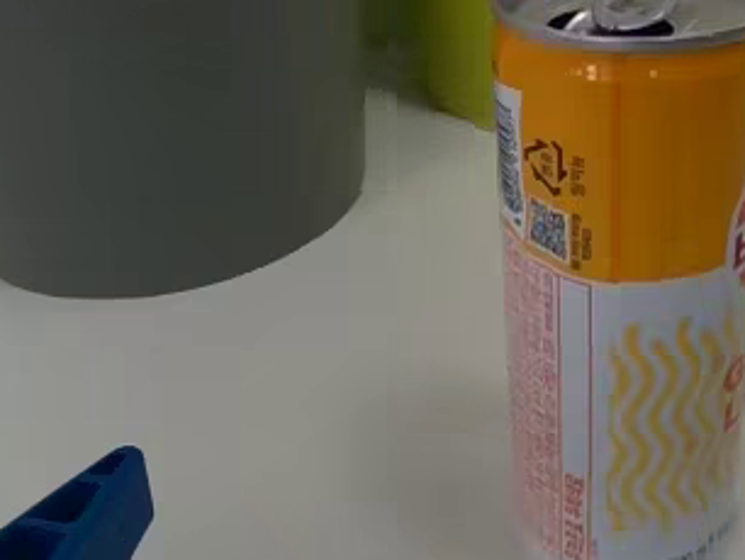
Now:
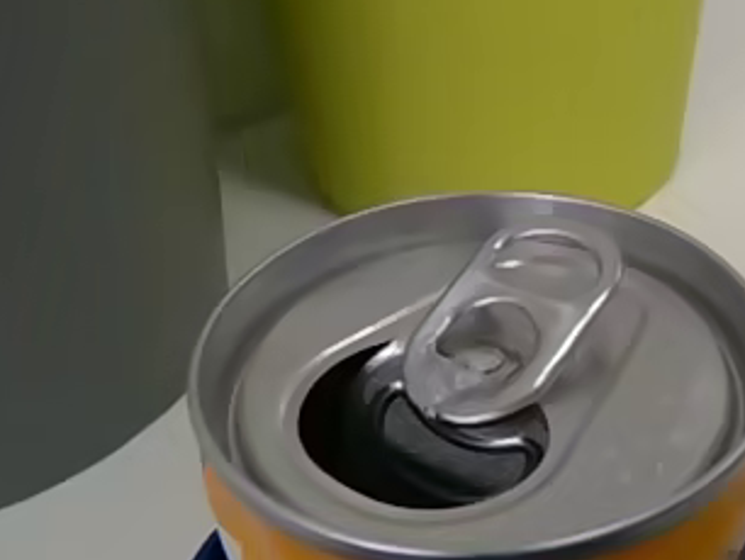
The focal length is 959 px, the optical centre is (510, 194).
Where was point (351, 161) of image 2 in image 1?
[463, 65]
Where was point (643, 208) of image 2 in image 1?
hidden
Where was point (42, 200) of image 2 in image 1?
[263, 46]
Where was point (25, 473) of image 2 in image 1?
[231, 259]
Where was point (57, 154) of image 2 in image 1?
[275, 13]
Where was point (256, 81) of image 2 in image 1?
[377, 16]
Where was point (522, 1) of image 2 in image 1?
out of view
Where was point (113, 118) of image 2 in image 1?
out of view
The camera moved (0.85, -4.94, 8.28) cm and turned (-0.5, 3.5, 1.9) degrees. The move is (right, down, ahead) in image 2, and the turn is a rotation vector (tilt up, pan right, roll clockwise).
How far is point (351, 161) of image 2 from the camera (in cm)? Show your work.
Match in image 1: (463, 65)
Lens distortion: small
Without the rotation = (463, 65) rotated by (0.5, -3.5, -1.9) degrees = (400, 58)
Disparity in y = 58 - 161 = -103 px
Pixels from centre = 58 - 194 = -136 px
Depth = (focal length * move down - pixels from centre * move ahead) / disparity = (959 * (-4.94) - (-136) * 8.28) / (-103) = (-4737.46 - (-1126.08)) / (-103) = -3611.38 / (-103) = 35.1 cm
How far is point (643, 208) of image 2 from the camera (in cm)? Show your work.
Match in image 1: hidden, so can't triangulate
Estimated depth: about 37.1 cm
